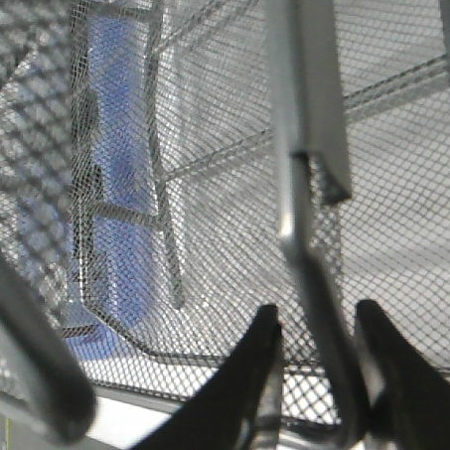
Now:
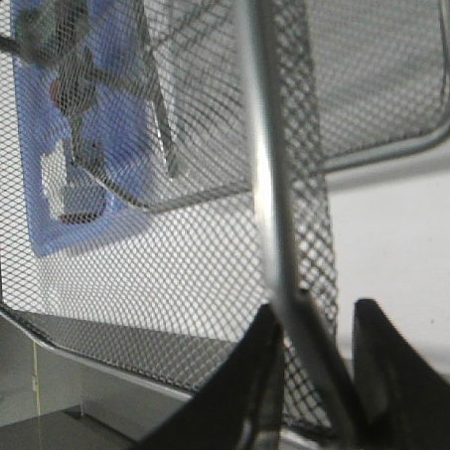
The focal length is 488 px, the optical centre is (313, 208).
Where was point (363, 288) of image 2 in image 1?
out of view
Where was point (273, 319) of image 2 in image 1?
on the gripper
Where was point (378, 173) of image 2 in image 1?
hidden
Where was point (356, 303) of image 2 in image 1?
on the gripper
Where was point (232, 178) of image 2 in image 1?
hidden
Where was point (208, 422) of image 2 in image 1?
on the gripper
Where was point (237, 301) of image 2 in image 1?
out of view
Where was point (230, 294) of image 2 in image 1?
out of view
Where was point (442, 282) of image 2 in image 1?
out of view
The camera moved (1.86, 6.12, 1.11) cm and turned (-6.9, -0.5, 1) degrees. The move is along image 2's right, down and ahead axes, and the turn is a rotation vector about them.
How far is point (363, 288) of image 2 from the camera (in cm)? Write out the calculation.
Same point in image 1: out of view, so can't triangulate
Estimated depth ≈ 22.5 cm
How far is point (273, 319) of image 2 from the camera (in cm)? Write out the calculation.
Same point in image 1: it moves with the camera, so can't triangulate
Estimated depth ≈ 10.1 cm
